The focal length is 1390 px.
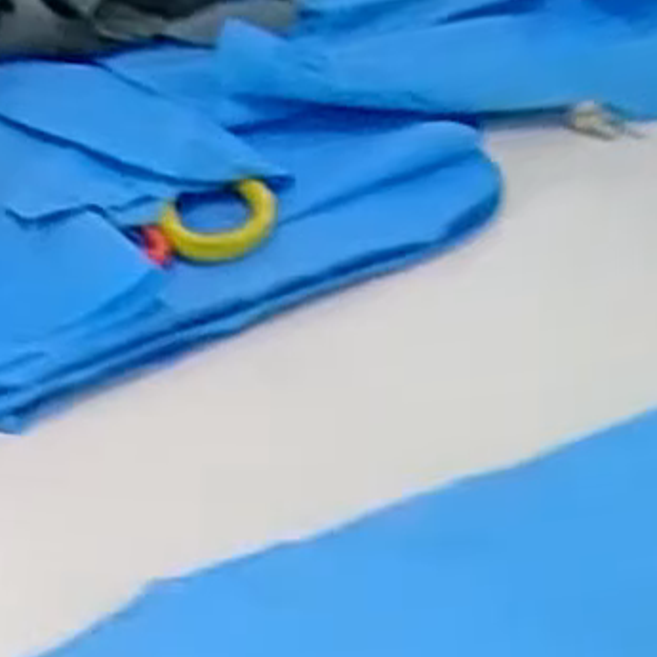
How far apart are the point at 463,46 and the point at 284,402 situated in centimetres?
25.0

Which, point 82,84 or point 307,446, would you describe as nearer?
point 307,446

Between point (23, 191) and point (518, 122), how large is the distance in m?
0.215

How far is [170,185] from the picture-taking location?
534 millimetres

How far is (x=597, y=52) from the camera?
0.658 m

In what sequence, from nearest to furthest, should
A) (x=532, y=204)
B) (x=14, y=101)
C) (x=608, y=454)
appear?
(x=608, y=454)
(x=532, y=204)
(x=14, y=101)

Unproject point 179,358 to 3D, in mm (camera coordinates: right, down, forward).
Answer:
(-49, 10, 456)

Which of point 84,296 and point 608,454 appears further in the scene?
point 84,296

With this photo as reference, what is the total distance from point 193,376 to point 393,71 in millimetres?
214

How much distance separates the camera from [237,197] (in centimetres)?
55.1

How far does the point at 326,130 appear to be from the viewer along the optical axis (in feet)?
1.995

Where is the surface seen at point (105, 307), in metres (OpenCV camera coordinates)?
(-0.075, -0.007, 0.465)

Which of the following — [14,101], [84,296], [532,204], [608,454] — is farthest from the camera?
[14,101]

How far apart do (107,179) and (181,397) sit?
0.427ft

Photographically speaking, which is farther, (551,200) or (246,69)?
(246,69)

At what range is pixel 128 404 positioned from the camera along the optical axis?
437 mm

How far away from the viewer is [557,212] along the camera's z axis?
53.2 centimetres

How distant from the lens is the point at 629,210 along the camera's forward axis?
21.03 inches

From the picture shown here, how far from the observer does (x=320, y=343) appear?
1.570ft

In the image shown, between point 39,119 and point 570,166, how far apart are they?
0.727 feet

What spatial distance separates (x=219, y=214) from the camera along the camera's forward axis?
0.550 m

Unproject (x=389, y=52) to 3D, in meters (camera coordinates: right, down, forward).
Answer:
(0.026, -0.122, 0.627)

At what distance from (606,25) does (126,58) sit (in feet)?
0.758
